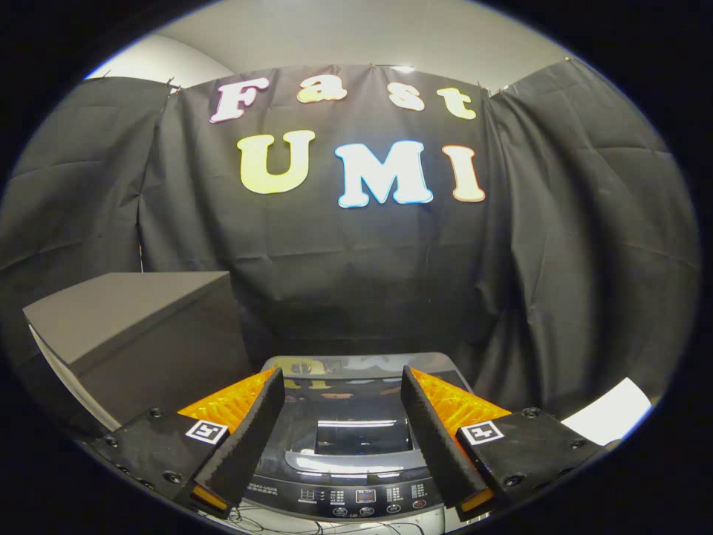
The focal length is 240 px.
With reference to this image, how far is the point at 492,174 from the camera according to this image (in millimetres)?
923

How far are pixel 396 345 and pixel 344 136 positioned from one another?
1.034 meters

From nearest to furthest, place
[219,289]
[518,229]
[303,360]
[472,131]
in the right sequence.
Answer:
1. [219,289]
2. [303,360]
3. [518,229]
4. [472,131]

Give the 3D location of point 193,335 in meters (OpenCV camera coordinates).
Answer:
(-0.207, 0.097, 0.248)

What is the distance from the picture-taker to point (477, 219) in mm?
946

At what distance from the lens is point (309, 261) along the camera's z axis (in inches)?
35.92

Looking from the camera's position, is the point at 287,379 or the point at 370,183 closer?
the point at 287,379

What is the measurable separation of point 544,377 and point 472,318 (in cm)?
47.9

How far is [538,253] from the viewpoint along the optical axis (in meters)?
0.737

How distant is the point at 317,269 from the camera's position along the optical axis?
0.916 metres

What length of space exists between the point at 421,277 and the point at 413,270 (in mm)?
50

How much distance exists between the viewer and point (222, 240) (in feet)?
2.877

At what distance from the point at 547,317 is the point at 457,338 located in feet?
1.497

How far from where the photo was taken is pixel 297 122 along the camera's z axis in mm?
862

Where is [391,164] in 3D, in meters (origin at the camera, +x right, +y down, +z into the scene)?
(0.138, -0.467, 0.877)

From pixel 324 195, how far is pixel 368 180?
0.593ft

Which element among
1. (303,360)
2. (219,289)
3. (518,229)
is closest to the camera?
(219,289)

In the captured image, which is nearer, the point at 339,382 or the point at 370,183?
the point at 339,382

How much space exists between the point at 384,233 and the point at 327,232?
21.6cm

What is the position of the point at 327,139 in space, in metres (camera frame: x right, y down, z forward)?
(-0.113, -0.610, 0.873)

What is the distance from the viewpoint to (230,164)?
2.761 ft

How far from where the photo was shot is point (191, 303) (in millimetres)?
259
